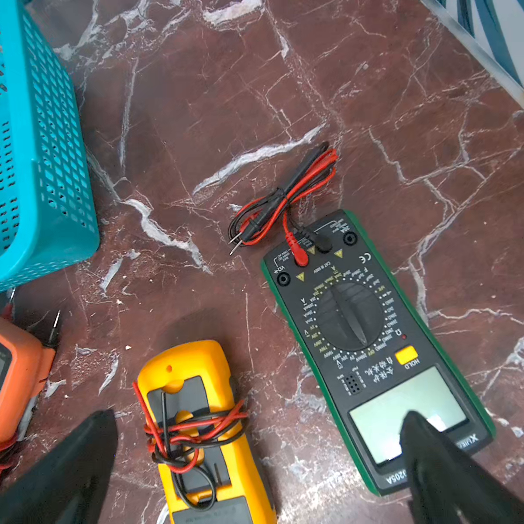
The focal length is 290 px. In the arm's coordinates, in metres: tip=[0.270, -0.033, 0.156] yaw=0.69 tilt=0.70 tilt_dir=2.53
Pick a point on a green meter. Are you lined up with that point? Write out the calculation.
Green meter: pixel (384, 370)
Spot straight below the gripper: (294, 365)
Gap right in the picture ~ 0.062 m
Gap up in the picture ~ 0.002 m
Picture right, in the arm's axes = (cos(yaw), sin(yaw)) = (cos(0.69), sin(0.69)) = (0.771, 0.637)
Picture up, in the arm's axes = (-sin(yaw), cos(yaw)) = (-0.637, 0.771)
Move = gap right * picture right + gap up * picture up = 0.062 * (0.771, 0.637) + 0.002 * (-0.637, 0.771) = (0.047, 0.041) m
New position = tip + move = (0.270, -0.033) + (0.047, 0.041) = (0.317, 0.008) m
Distance to move = sqrt(0.047**2 + 0.041**2) = 0.062 m
Lined up (within 0.02 m)? 0.062 >= 0.02, so no
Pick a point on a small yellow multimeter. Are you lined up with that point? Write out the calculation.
Small yellow multimeter: pixel (212, 477)
Spot straight below the gripper: (294, 365)
Gap right in the picture ~ -0.054 m
Gap up in the picture ~ -0.066 m
Picture right, in the arm's axes = (cos(yaw), sin(yaw)) = (cos(0.69), sin(0.69)) = (0.771, 0.637)
Picture up, in the arm's axes = (-sin(yaw), cos(yaw)) = (-0.637, 0.771)
Move = gap right * picture right + gap up * picture up = -0.054 * (0.771, 0.637) + (-0.066) * (-0.637, 0.771) = (0.000, -0.085) m
New position = tip + move = (0.270, -0.033) + (0.000, -0.085) = (0.270, -0.118) m
Distance to move = sqrt(0.000**2 + (-0.085)**2) = 0.085 m
Lined up (within 0.02 m)? 0.085 >= 0.02, so no
